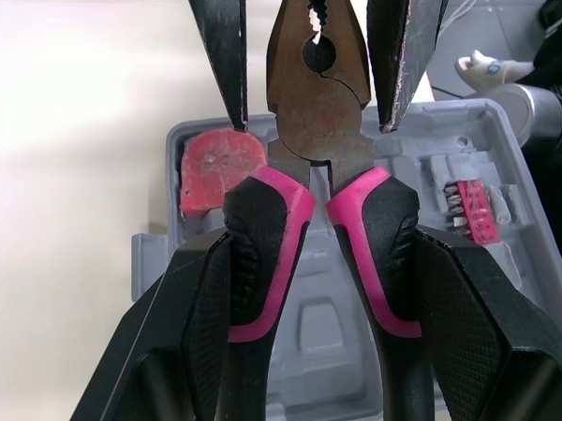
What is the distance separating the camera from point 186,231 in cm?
23.6

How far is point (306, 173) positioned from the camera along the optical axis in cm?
8.9

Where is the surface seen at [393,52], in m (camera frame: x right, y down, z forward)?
(0.025, -0.035, 0.081)

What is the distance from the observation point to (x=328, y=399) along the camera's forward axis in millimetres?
208

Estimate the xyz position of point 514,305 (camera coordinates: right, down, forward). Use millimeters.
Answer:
(39, 16, 60)

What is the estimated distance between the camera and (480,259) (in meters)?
0.072

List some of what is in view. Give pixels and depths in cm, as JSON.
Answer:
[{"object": "pliers", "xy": [319, 126], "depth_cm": 9.1}]

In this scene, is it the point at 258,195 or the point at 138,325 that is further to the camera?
the point at 258,195

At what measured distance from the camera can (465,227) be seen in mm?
243

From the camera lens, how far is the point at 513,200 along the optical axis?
249 mm

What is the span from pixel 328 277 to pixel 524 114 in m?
0.278

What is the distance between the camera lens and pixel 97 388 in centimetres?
5.5

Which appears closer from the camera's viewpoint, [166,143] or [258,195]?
[258,195]

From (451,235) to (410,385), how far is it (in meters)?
0.038

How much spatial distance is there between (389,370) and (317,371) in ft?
0.442

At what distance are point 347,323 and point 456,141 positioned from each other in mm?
157

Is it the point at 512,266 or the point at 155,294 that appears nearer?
the point at 155,294

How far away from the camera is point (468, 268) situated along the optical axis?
7.0 cm
